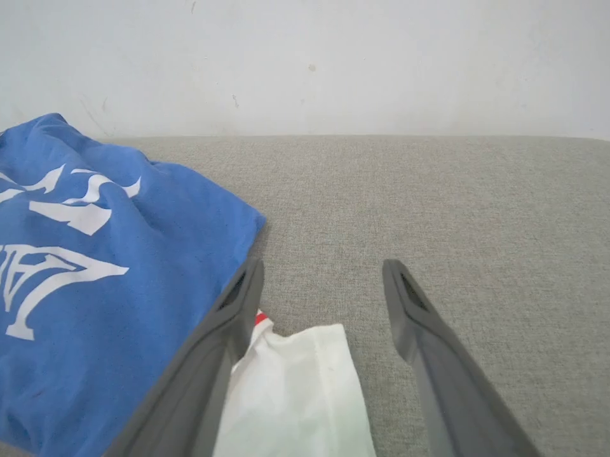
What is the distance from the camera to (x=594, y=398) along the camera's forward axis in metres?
0.150

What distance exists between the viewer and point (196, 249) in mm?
215

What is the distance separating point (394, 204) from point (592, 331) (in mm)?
157

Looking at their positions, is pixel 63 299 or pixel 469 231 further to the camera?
pixel 469 231

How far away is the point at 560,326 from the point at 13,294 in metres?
0.308

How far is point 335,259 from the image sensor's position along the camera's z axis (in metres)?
0.223

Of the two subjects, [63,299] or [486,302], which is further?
[486,302]

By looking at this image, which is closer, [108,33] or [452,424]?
[452,424]

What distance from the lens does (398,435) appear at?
0.148m

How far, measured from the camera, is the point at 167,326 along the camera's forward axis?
166mm

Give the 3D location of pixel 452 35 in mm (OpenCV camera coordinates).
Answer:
(197, -260, 404)

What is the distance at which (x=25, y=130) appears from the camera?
1.153 ft

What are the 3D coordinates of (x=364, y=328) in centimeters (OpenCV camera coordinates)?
(3.5, 5.9, 18.5)

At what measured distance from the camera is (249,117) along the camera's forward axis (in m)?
0.530

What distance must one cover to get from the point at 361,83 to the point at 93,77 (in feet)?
1.408

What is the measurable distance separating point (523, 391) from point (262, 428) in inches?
5.27

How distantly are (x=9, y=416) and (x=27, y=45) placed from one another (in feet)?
1.947

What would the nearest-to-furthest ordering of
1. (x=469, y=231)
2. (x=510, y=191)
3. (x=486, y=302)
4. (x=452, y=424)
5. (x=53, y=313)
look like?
(x=452, y=424) < (x=53, y=313) < (x=486, y=302) < (x=469, y=231) < (x=510, y=191)

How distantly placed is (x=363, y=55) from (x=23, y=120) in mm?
623

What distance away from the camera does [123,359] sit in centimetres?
15.0

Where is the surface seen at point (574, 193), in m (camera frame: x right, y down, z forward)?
(0.249, -0.032, 0.272)

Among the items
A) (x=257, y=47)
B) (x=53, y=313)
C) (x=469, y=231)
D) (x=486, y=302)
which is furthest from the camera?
(x=257, y=47)

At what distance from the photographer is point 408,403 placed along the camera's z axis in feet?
0.512
